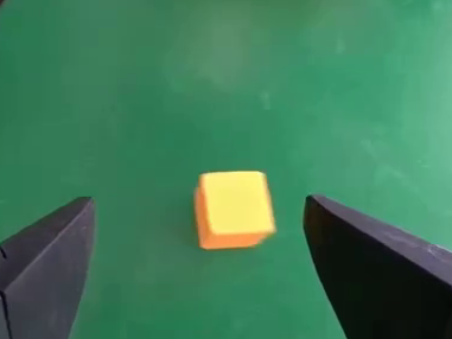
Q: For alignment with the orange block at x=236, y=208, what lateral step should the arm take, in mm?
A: 18 millimeters to the right
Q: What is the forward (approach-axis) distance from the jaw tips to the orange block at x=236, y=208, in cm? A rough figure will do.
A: 6 centimeters
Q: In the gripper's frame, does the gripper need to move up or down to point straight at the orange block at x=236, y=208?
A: down
